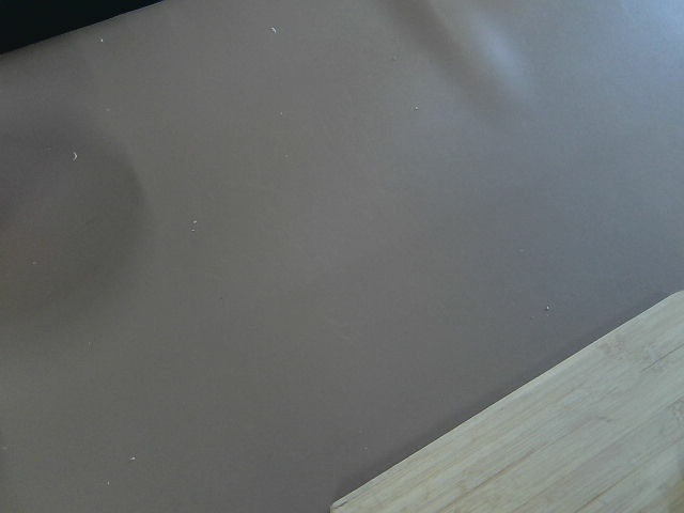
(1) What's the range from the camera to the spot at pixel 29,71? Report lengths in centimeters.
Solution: Its depth is about 45.0 cm.
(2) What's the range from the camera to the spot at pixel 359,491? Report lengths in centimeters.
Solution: Its depth is about 34.5 cm.
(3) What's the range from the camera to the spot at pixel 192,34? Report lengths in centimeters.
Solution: Its depth is about 47.2 cm.
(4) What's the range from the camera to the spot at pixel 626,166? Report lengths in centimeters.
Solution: Its depth is about 45.3 cm.
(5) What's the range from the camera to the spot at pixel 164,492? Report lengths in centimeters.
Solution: Its depth is about 34.7 cm.
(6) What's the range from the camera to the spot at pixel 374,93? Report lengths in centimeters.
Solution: Its depth is about 46.2 cm.
